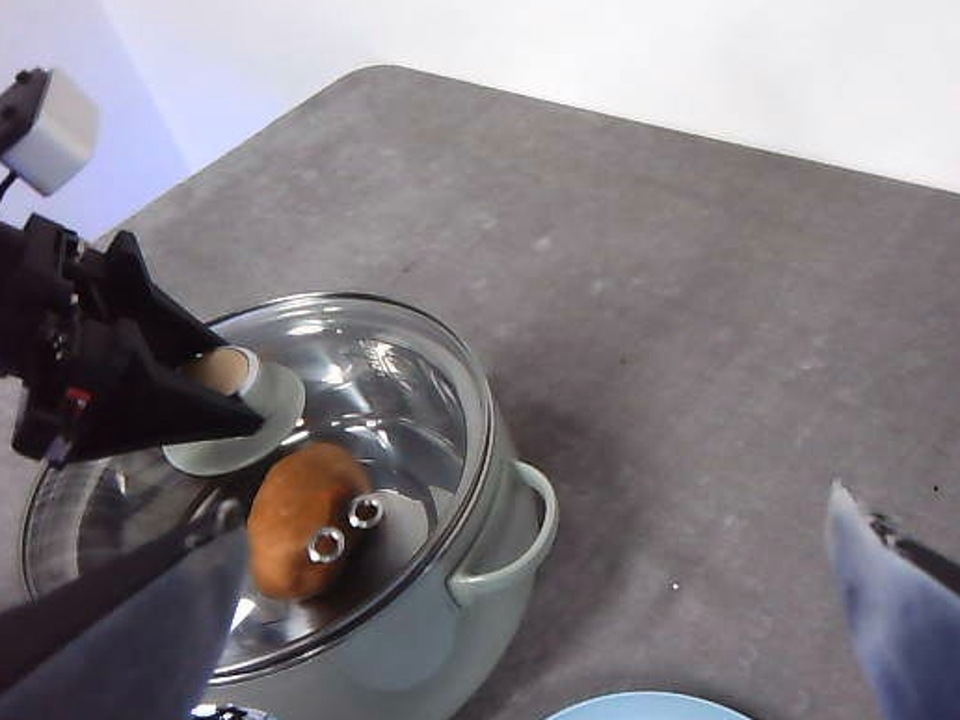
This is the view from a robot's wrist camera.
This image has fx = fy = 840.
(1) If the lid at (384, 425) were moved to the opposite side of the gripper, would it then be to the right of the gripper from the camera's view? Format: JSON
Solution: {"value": "yes"}
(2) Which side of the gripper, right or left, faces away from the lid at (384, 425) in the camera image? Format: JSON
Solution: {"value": "right"}
